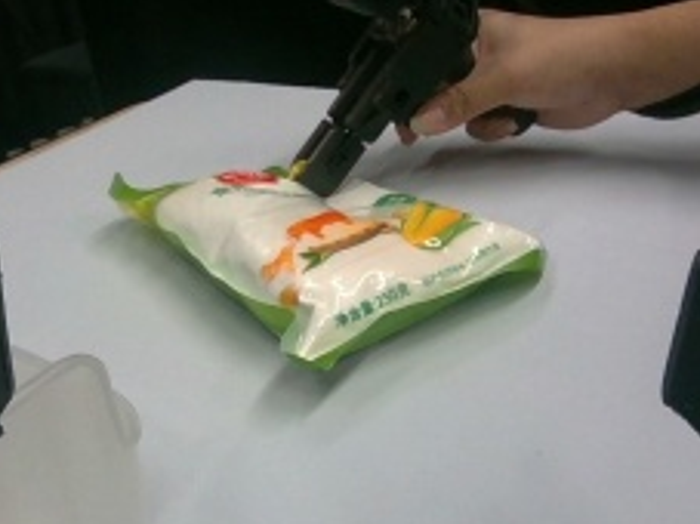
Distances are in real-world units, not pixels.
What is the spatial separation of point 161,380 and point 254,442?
0.056 metres

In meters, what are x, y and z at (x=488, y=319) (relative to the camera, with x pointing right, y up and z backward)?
(0.059, -0.024, -0.298)

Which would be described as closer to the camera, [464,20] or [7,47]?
[464,20]

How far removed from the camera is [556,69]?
0.384 meters

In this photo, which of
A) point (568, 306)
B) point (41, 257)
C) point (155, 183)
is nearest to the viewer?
point (568, 306)

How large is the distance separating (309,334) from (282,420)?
0.034m

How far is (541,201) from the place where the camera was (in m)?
0.393

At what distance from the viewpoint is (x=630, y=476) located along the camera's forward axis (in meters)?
0.222

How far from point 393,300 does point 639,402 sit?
0.308 ft

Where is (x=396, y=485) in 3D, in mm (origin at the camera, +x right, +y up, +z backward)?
(14, -72, -221)

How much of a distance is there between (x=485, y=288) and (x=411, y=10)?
15.7 cm

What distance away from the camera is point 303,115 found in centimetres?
56.2

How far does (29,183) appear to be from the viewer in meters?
0.473

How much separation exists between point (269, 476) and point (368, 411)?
4.6 centimetres

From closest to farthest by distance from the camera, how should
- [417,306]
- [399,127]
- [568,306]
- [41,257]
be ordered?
[417,306]
[568,306]
[41,257]
[399,127]

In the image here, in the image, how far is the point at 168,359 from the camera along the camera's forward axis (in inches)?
11.13

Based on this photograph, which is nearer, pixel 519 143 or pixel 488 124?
pixel 488 124

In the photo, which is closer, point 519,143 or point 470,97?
point 470,97

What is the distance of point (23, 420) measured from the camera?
0.128 metres

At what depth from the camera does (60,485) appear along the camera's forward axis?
0.143 m

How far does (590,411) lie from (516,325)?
55 mm

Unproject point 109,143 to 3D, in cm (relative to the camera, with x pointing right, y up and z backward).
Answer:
(-20.2, 10.0, -53.8)

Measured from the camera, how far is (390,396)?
258 mm
